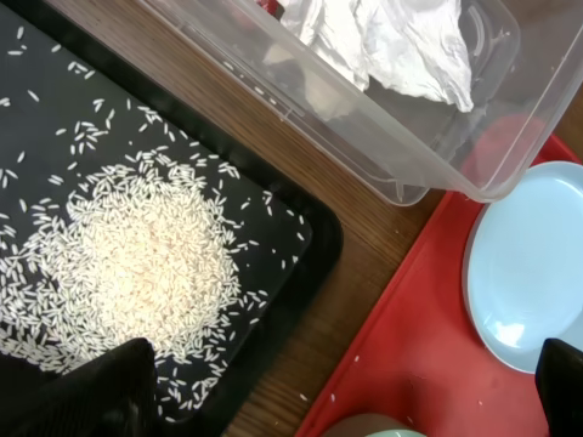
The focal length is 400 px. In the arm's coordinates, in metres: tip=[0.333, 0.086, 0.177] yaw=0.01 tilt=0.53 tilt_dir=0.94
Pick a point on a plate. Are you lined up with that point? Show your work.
Plate: at (549, 249)
Going straight down, the gripper lands at: (258, 257)
Error right in the image: about 0.261 m
Error up in the image: about -0.003 m
Image right, in the arm's axes = (cos(yaw), sin(yaw)) = (cos(0.01), sin(0.01)) = (1.000, 0.010)
Image up, in the arm's axes = (-sin(yaw), cos(yaw)) = (-0.010, 1.000)
Move = error right * image right + error up * image up = 0.261 * (1.000, 0.010) + (-0.003) * (-0.010, 1.000) = (0.261, 0.000) m
New position = tip + move = (0.333, 0.086) + (0.261, 0.000) = (0.594, 0.086) m
Length of the move = sqrt(0.261^2 + 0.000^2) = 0.261 m
Lined up (within 0.02 m)? 0.261 >= 0.02, so no
